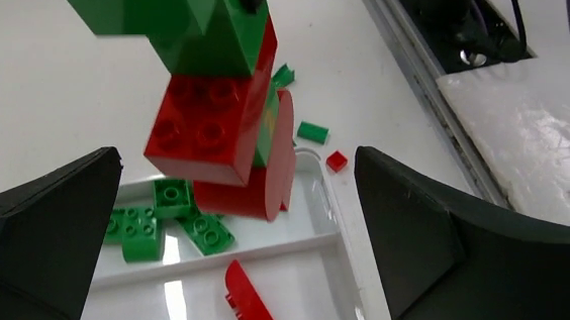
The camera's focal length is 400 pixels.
Q: Find the left/right offset of the tray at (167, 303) relative to the tips of the gripper. Report lengths in m. Tell me briefly.
A: Probably 0.067 metres to the left.
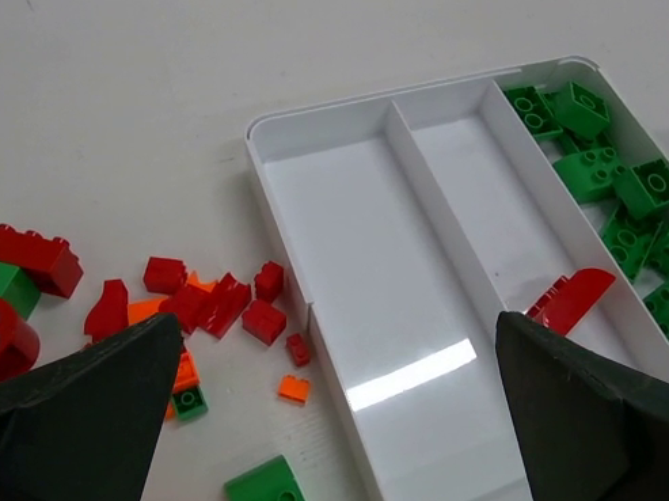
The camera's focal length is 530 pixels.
Q: Find the left/right offset of the white tray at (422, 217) relative to the tips of the gripper. Report lengths in m. Tell me briefly.
A: Probably 0.051 metres to the right.
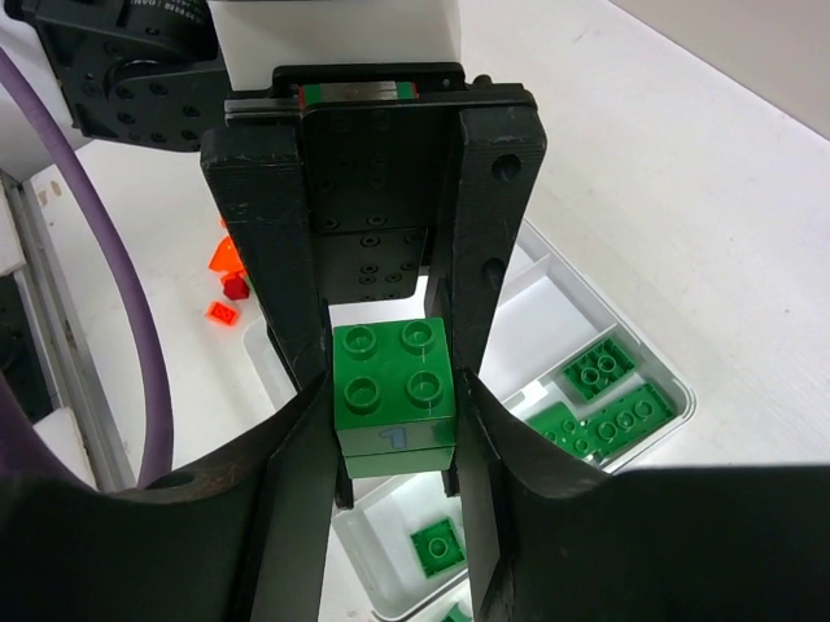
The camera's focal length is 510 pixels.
Q: Find the left/right offset of the green lego at (436, 543) relative to the tips of the gripper. Report lengths in m. Tell me briefly.
A: Probably 0.019 metres to the right.
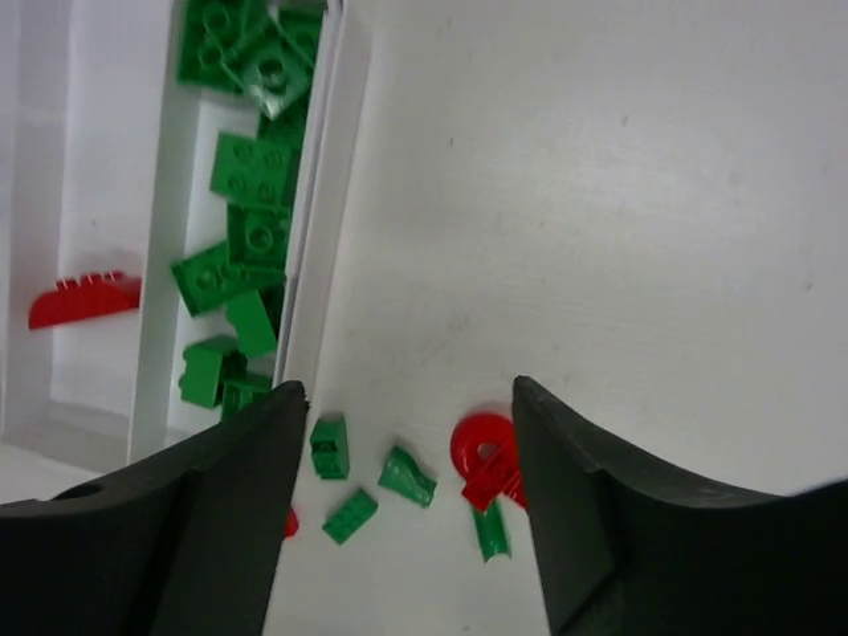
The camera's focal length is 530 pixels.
Q: Find the left/right offset of the tiny green lego at (342, 524) relative to the tips of the gripper. Report lengths in m. Tell me briefly.
A: Probably 0.044 metres to the left.
